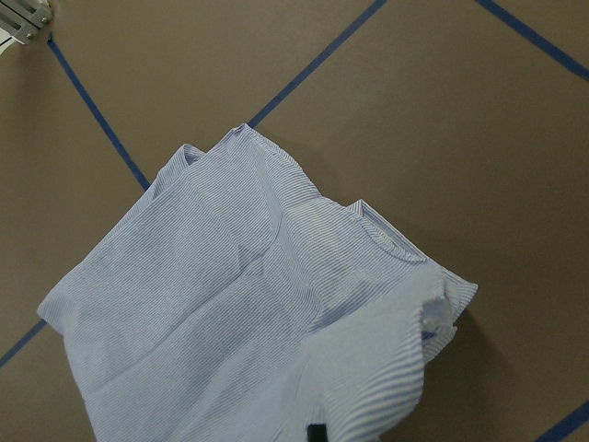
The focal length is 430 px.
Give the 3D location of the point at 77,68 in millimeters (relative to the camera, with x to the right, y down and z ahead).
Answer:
(-301, -209, 587)

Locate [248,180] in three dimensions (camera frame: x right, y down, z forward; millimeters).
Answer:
(-49, -40, 444)

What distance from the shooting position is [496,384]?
34.3 cm

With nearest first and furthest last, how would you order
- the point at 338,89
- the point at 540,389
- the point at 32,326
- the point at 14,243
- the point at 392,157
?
1. the point at 540,389
2. the point at 392,157
3. the point at 338,89
4. the point at 32,326
5. the point at 14,243

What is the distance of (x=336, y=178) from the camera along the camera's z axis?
1.392ft

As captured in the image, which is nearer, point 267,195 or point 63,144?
point 267,195

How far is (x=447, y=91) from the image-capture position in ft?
1.336

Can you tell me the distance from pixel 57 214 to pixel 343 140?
378mm

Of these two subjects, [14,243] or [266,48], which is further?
[14,243]

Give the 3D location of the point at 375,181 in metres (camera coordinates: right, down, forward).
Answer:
(0.077, -0.036, 0.410)

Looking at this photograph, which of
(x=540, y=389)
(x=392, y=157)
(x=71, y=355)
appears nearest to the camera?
(x=540, y=389)

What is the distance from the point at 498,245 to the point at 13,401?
564 mm

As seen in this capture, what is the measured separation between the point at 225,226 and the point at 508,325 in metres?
0.274

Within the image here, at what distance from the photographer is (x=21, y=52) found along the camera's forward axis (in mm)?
635

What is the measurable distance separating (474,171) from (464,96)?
0.075 m

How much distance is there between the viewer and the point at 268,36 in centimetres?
49.0

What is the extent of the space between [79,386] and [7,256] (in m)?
0.216

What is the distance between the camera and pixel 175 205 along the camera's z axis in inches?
18.58

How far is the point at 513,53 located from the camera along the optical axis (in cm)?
39.4

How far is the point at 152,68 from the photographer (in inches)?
21.27

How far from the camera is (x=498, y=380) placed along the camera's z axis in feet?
1.125

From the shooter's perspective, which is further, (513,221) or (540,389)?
(513,221)

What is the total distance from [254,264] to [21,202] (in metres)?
0.372
